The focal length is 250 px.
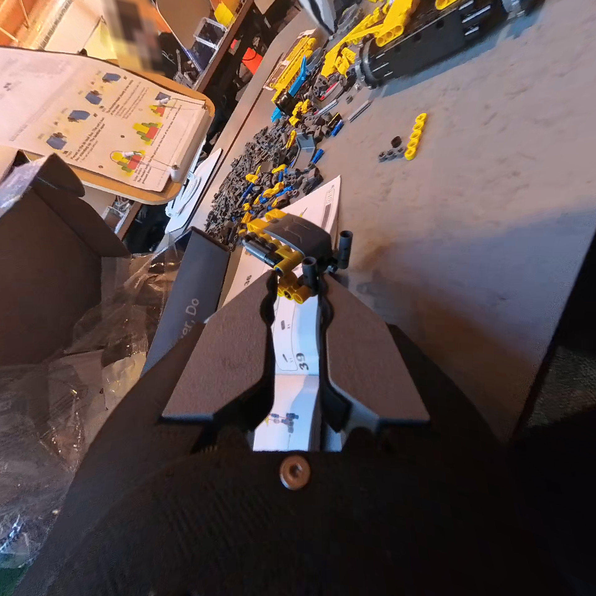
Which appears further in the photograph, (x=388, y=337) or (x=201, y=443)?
(x=388, y=337)

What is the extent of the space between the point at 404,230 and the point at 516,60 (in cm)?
12.4

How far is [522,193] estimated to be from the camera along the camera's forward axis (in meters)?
0.12

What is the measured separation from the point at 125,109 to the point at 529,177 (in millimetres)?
661

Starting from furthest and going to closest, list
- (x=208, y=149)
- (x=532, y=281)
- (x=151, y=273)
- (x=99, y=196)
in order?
(x=208, y=149)
(x=99, y=196)
(x=151, y=273)
(x=532, y=281)

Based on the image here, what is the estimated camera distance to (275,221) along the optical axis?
0.16 metres

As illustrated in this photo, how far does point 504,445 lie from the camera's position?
95mm

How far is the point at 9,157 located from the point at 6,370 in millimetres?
5556

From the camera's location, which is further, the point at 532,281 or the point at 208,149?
the point at 208,149

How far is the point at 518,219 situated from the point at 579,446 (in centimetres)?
9.6

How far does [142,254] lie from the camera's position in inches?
11.83

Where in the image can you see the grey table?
(452,226)

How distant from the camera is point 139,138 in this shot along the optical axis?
0.48 metres

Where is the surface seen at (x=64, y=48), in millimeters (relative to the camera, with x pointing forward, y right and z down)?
(4401, -4112, -4385)

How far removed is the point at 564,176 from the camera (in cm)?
11.5

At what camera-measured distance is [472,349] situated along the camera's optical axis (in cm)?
11.3

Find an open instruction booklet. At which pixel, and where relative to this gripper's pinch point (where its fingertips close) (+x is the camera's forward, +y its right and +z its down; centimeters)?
[294, 364], offset (1.7, -0.2, 6.0)

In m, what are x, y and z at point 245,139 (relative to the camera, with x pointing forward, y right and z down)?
(0.508, -0.107, -0.323)

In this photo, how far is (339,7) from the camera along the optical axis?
40.0 cm

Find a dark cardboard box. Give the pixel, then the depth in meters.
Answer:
[51,274], 0.275 meters

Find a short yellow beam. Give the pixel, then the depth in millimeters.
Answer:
(416,137), 182 millimeters

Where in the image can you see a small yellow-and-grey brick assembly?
(291,245)
